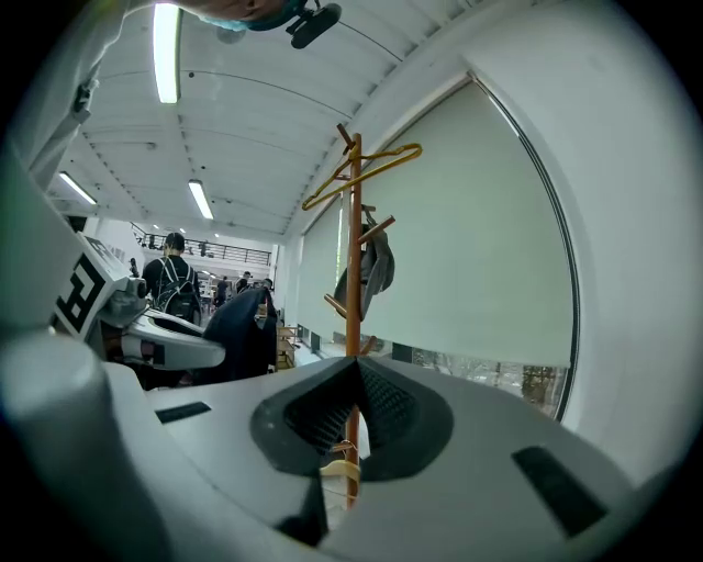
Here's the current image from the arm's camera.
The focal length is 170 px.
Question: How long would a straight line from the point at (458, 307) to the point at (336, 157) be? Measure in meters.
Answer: 1.889

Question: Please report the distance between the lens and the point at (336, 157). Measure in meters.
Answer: 1.638

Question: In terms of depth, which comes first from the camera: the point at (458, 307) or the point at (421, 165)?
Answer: point at (458, 307)

